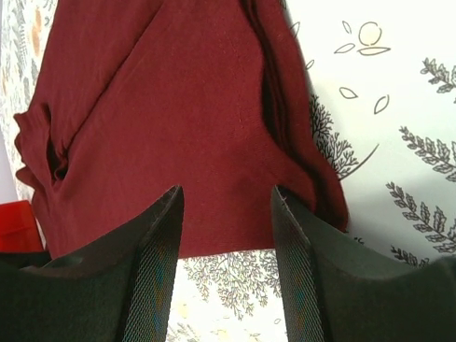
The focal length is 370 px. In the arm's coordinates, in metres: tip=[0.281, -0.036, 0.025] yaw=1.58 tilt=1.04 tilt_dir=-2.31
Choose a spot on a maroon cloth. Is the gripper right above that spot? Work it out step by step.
Maroon cloth: at (171, 81)
Where the gripper would land: (253, 185)
Error right in the image ≈ -0.064 m
Error up in the image ≈ 0.041 m
Image right, in the arm's axes = (cos(yaw), sin(yaw)) = (cos(1.58), sin(1.58)) = (-0.009, 1.000)
Image up, in the arm's axes = (-sin(yaw), cos(yaw)) = (-1.000, -0.009)
Move = error right × image right + error up × image up = -0.064 × (-0.009, 1.000) + 0.041 × (-1.000, -0.009) = (-0.040, -0.064) m
Target = tip + move = (0.281, -0.036) + (-0.040, -0.064) = (0.241, -0.100) m
Distance to move = √((-0.040)² + (-0.064)²) = 0.075 m
Lined up (within 0.02 m)? 0.075 ≥ 0.02, so no
